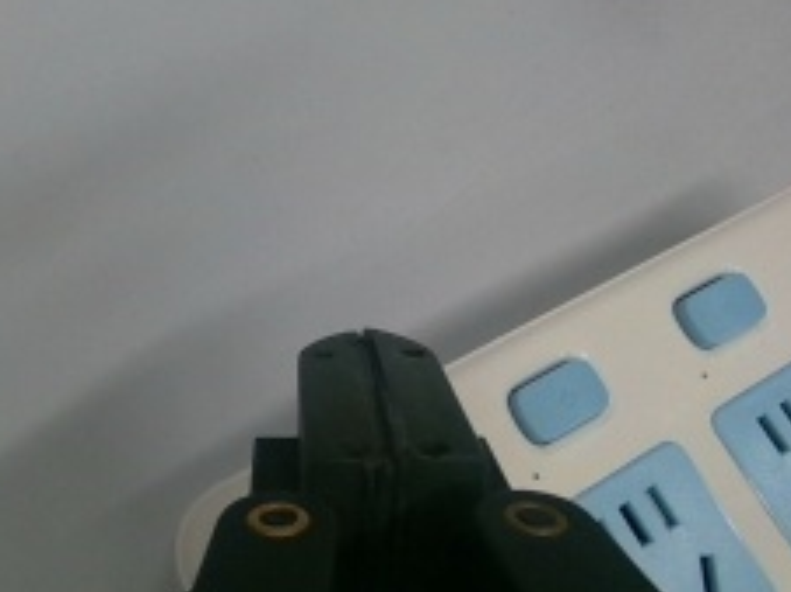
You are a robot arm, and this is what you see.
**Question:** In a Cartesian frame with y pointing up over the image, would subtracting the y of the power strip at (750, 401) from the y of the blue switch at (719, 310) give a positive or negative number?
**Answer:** Positive.

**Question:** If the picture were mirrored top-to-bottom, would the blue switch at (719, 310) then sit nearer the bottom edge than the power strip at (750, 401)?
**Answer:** Yes.

